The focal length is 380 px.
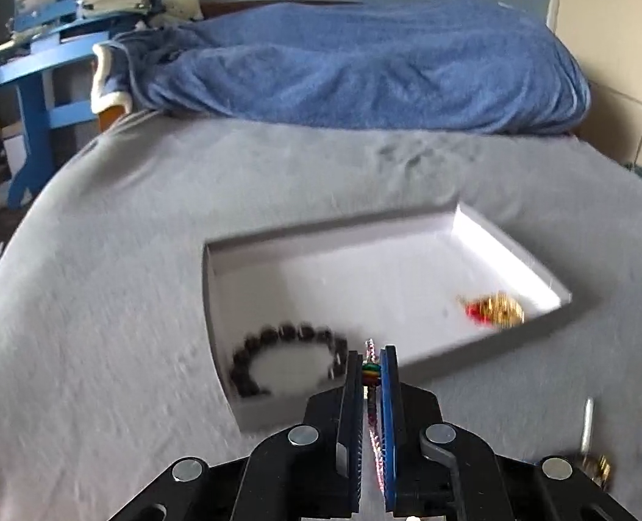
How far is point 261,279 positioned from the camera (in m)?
0.35

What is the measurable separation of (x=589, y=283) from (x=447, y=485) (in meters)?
0.40

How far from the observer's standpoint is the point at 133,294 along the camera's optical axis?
1.091ft

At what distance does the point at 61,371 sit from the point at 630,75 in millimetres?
1913

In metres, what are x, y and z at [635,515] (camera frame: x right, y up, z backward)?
(0.200, -0.171, -0.136)

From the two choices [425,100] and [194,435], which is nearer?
[194,435]

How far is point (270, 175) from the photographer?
0.56 meters

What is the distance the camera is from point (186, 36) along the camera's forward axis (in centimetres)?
97.5

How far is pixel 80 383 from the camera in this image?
0.24 m

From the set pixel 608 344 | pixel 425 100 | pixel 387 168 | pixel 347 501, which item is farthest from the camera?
pixel 425 100

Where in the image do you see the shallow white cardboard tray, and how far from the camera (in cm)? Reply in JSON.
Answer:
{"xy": [513, 257], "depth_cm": 34.4}

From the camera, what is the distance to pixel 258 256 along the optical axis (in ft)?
1.21

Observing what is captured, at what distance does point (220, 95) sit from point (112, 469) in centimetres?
85.2

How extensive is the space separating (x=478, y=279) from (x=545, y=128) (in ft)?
2.63

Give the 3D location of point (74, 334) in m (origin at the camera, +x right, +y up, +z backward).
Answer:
(-0.223, -0.063, -0.279)

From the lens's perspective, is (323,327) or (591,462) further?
(323,327)

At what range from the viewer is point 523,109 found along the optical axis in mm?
814

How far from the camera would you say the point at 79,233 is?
411mm
